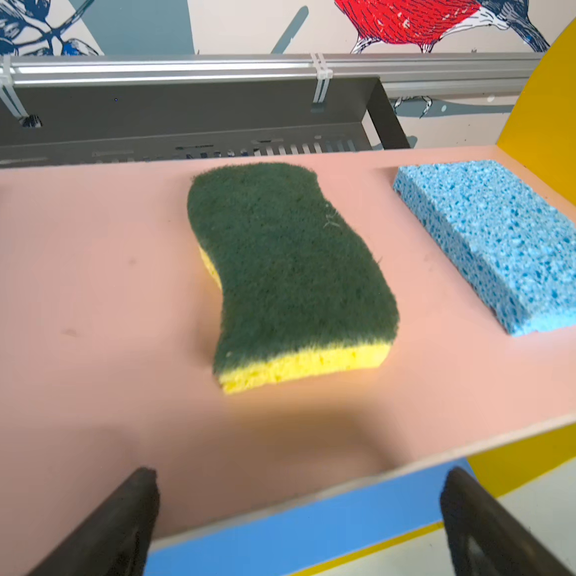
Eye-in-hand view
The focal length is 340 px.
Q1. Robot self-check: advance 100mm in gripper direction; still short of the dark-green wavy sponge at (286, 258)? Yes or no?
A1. No

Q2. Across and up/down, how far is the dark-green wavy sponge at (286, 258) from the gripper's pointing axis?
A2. Left 4mm and up 39mm

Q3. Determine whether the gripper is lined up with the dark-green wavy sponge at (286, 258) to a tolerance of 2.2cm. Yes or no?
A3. No

